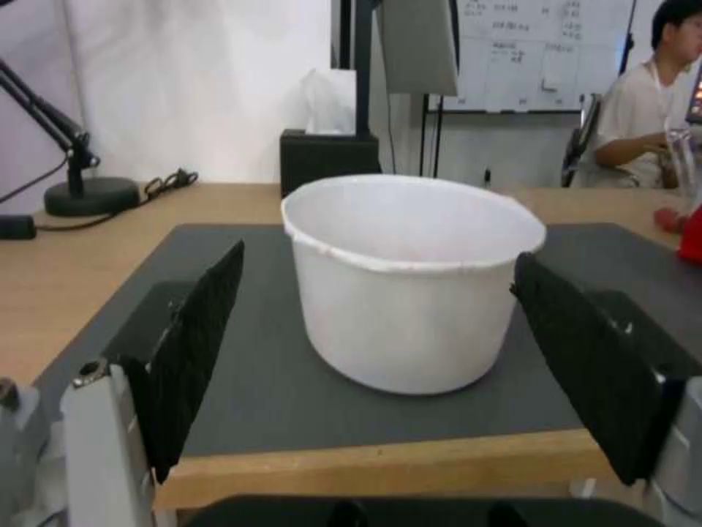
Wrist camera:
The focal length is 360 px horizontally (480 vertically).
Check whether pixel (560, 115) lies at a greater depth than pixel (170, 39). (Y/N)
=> Y.
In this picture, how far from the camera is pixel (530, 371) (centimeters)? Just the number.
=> 32.5
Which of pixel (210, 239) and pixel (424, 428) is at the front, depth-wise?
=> pixel (424, 428)
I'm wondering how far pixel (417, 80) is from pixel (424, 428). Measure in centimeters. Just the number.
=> 187.1
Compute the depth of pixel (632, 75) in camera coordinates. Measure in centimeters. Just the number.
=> 185.1
